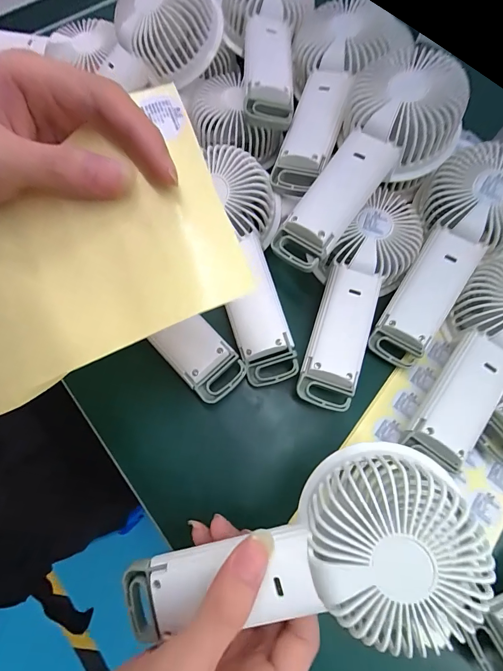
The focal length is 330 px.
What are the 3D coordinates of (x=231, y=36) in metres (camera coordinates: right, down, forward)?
(-0.019, -0.277, 0.309)

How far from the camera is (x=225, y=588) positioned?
152 millimetres

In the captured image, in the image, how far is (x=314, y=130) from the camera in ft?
1.172

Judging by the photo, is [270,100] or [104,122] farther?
[270,100]

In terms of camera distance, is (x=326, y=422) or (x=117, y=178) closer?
(x=117, y=178)

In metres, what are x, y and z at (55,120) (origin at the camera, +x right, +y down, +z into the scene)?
(-0.093, -0.102, 0.158)

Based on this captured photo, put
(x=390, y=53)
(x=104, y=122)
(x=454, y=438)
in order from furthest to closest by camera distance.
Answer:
(x=390, y=53) → (x=454, y=438) → (x=104, y=122)

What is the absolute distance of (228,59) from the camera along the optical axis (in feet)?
1.134

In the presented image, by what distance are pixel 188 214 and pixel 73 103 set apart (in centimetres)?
6.7

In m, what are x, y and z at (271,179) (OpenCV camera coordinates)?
(0.015, -0.121, 0.259)

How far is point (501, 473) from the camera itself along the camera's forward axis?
0.237m

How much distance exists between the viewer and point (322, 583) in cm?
15.4

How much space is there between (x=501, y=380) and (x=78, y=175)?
0.280 m

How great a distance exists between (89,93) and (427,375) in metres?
0.271

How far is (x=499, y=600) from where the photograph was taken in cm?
20.7

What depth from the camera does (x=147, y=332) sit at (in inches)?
6.09

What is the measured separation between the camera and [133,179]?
15.8 cm

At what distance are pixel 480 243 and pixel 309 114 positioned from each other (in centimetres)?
19.9

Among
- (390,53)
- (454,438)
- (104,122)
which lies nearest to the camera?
(104,122)

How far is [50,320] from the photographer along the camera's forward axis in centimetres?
16.4

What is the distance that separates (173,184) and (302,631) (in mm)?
229

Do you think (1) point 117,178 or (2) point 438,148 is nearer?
(1) point 117,178

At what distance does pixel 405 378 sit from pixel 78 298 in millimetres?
229
